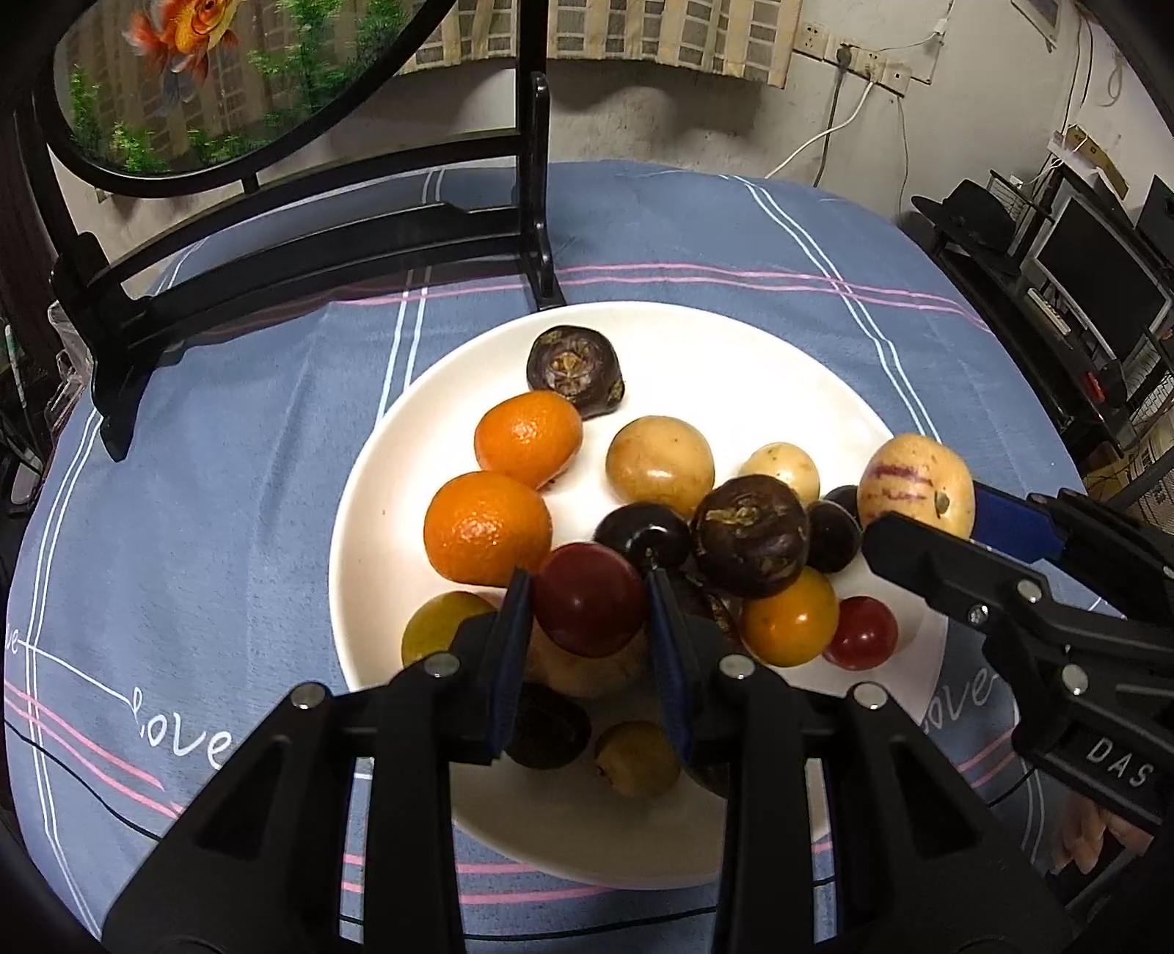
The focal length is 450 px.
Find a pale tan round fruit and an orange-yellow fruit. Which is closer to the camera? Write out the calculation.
Pale tan round fruit: at (784, 461), depth ~ 16.9 cm
Orange-yellow fruit: at (486, 525), depth ~ 14.1 cm
Depths: 14.1 < 16.9
Closer: orange-yellow fruit
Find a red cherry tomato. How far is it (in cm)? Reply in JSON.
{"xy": [866, 634], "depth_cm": 13.8}
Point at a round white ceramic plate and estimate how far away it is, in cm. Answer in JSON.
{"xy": [715, 372], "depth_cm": 22.4}
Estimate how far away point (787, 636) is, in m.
0.135
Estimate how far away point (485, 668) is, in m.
0.080
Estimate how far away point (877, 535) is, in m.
0.098
